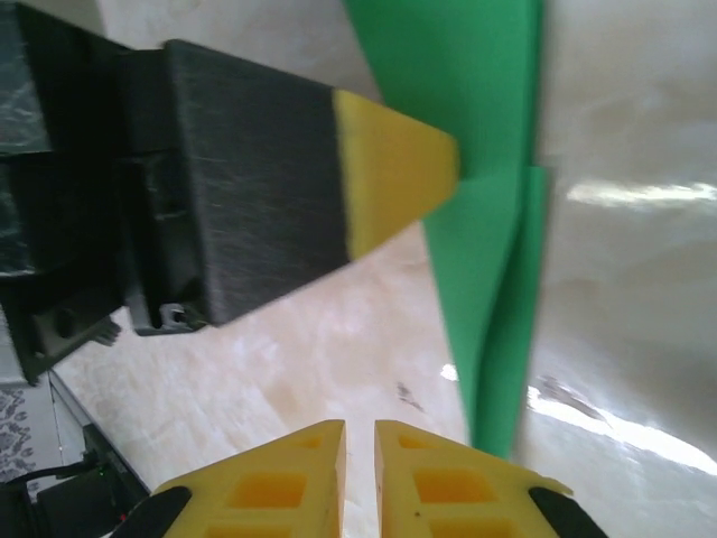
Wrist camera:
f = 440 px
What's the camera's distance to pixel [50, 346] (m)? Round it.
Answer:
Around 0.08 metres.
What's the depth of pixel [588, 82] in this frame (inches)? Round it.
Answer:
Around 4 inches.
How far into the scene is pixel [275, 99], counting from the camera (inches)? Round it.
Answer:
Around 3 inches.
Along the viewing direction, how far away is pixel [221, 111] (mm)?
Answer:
Around 77 millimetres.
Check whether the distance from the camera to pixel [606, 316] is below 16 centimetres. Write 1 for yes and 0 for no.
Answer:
1
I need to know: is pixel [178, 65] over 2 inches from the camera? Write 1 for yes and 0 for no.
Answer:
1
